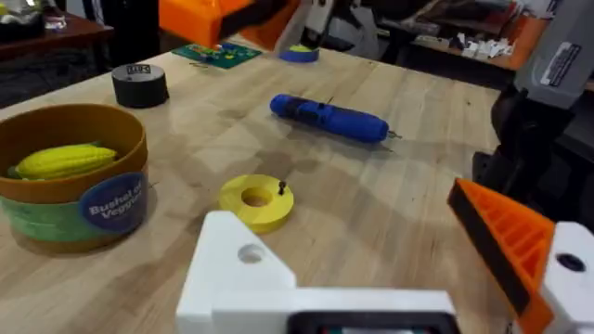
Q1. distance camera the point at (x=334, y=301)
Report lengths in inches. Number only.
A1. 3.9

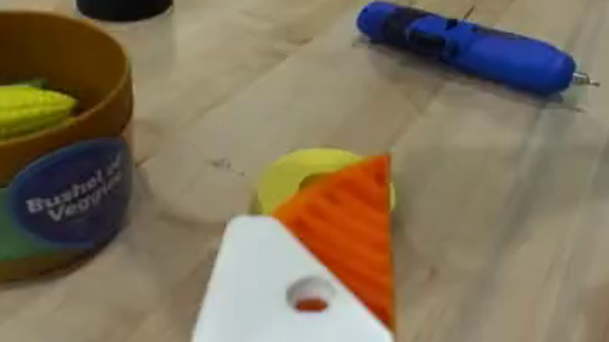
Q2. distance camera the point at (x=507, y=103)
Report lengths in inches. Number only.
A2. 20.7

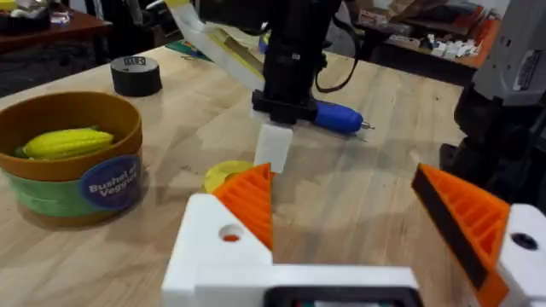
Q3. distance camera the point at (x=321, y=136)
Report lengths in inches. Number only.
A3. 21.7

